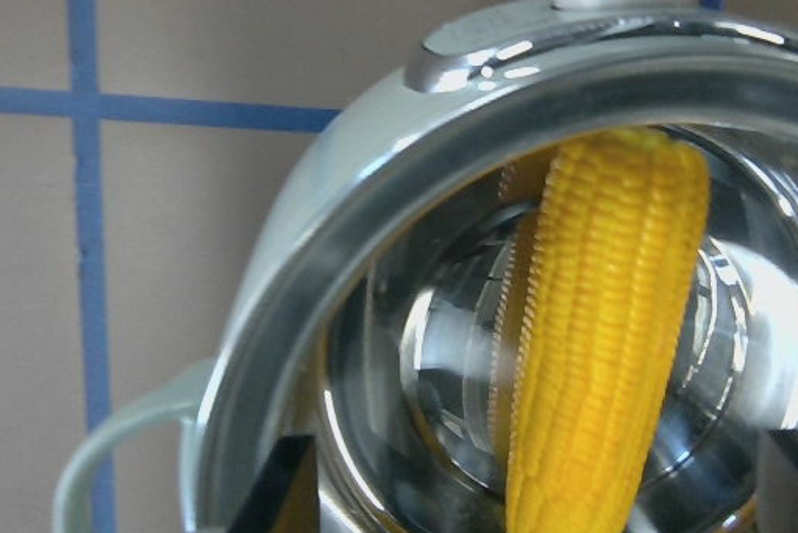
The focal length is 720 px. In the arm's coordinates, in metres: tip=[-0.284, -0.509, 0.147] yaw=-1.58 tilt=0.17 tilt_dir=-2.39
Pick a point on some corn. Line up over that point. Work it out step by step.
Corn: pixel (622, 214)
Going straight down, the gripper lands at: (477, 288)
Gap right in the picture: about 0.038 m
Gap up in the picture: about 0.037 m
Picture right, in the arm's axes = (cos(yaw), sin(yaw)) = (cos(-1.58), sin(-1.58)) = (-0.009, -1.000)
Picture up, in the arm's axes = (-sin(yaw), cos(yaw)) = (1.000, -0.009)
Move = gap right * picture right + gap up * picture up = 0.038 * (-0.009, -1.000) + 0.037 * (1.000, -0.009) = (0.037, -0.038) m
New position = tip + move = (-0.284, -0.509) + (0.037, -0.038) = (-0.247, -0.547) m
Length of the move = sqrt(0.037^2 + (-0.038)^2) = 0.053 m
Lined up before the move (within 0.02 m)? 0.053 >= 0.02, so no
